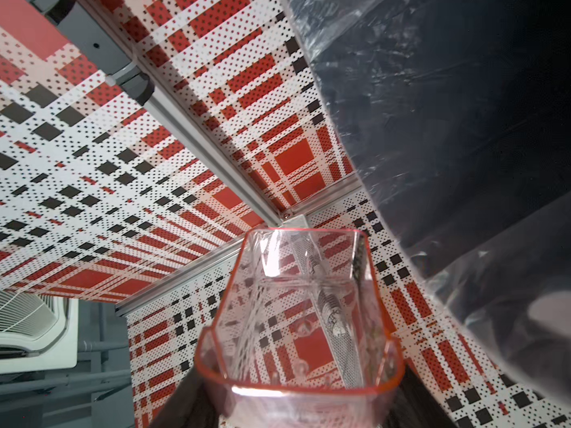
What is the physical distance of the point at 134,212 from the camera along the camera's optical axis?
506 millimetres

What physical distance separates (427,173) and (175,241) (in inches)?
22.44

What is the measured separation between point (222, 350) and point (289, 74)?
39.3cm

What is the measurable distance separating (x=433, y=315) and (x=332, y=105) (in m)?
0.498

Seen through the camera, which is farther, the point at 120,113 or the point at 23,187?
the point at 23,187

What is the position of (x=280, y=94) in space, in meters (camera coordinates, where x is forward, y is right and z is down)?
(0.426, -0.007, -0.174)

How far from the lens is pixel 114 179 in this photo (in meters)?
0.429

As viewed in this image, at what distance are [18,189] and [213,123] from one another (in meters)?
0.276

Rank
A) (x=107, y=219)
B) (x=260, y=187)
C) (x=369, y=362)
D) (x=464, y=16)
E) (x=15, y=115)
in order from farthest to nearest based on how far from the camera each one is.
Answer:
(x=260, y=187) > (x=107, y=219) > (x=15, y=115) > (x=464, y=16) > (x=369, y=362)

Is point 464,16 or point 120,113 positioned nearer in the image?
point 464,16

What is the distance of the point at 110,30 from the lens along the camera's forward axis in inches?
10.25

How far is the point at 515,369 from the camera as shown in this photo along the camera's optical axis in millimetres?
104

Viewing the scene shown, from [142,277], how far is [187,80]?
53.4cm

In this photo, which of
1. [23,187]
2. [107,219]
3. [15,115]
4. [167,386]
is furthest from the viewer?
[167,386]

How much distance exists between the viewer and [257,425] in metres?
0.075

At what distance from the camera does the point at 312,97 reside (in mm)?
455

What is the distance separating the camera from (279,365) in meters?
0.115

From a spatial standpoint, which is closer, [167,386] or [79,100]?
[79,100]

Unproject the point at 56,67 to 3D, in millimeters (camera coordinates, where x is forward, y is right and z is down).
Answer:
(291, -236, -141)

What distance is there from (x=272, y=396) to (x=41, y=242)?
23.17 inches

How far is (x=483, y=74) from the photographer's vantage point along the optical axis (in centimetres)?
18.0

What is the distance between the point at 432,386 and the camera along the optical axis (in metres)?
0.493

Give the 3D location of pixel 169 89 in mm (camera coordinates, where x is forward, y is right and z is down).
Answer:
(346, -143, -145)
